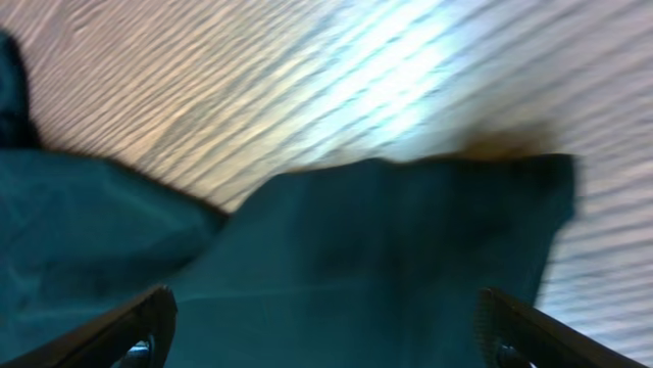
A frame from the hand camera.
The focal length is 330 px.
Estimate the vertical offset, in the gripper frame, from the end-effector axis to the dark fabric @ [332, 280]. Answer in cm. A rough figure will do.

The gripper should go 6 cm down.

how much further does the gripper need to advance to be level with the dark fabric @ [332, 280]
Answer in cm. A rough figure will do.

8 cm in the pointing direction.

